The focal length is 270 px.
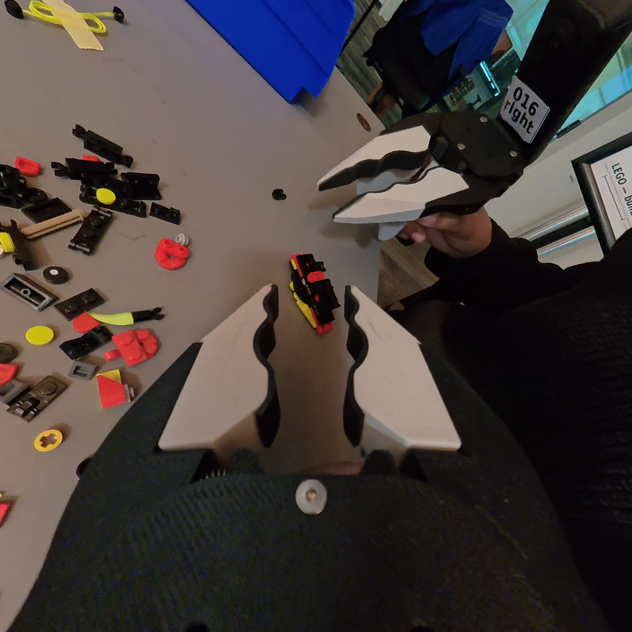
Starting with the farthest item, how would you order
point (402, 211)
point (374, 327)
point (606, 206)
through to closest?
point (606, 206) > point (402, 211) > point (374, 327)

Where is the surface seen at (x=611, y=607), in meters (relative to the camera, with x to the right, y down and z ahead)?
(0.129, 0.127, 0.116)

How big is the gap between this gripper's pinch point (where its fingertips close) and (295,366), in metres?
0.06

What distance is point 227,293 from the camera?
174 mm

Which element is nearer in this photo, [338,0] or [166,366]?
[166,366]

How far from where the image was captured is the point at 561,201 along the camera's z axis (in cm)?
225.2

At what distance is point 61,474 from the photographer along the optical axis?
10.2 cm

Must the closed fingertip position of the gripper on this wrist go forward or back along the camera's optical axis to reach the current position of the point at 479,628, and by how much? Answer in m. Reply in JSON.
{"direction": "back", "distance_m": 0.116}

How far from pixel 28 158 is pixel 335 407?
22.3 centimetres

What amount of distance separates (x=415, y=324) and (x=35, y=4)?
0.35 meters

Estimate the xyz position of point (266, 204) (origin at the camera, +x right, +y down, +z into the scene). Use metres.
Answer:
(-0.042, -0.095, 0.226)

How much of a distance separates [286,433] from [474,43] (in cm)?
259.8

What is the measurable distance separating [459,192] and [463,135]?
2.15 inches

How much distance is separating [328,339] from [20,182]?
191mm

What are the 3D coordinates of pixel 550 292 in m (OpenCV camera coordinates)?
(0.262, -0.027, 0.296)

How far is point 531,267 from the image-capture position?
303 mm

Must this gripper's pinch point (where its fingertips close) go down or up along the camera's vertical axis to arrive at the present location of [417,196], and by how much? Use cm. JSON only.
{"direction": "up", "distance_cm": 7.1}

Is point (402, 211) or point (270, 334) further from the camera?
point (402, 211)

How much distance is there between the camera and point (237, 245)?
192mm

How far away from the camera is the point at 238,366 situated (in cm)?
8.4

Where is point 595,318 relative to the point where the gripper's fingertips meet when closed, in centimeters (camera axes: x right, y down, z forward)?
(17.7, 1.6, 1.5)

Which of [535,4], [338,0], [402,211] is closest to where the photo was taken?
[402,211]

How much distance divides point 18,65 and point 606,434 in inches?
14.22

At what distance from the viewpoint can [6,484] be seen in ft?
0.30

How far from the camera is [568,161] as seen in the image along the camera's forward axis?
2149mm

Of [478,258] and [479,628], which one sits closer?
[479,628]

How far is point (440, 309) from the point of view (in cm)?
29.4
